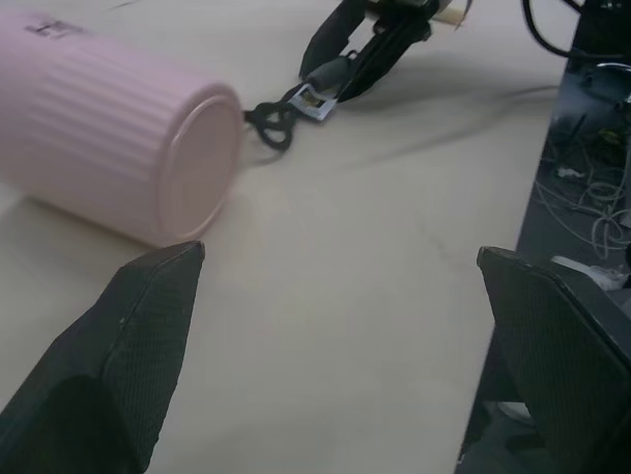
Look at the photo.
Question: Not the pixel distance, the real one: how far is pixel (55, 171) from pixel (113, 62), in centimeters? Answer in JSON.
Answer: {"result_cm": 4.7}

Question: what depth is pixel (544, 400) at
Report lengths in centimeters. Answer in JSON.
Answer: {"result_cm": 7.3}

Question: From the camera, how far is pixel (410, 386), in centimeters? Answer in JSON.
Answer: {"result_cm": 14.5}

Question: Pixel (29, 136) from pixel (410, 386), distance, in centimeters? Answer in JSON.
Answer: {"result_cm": 16.8}

Question: Of the two, pixel (563, 347) and pixel (179, 210), which one is farther back? Answer in JSON.
Answer: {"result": "pixel (179, 210)"}

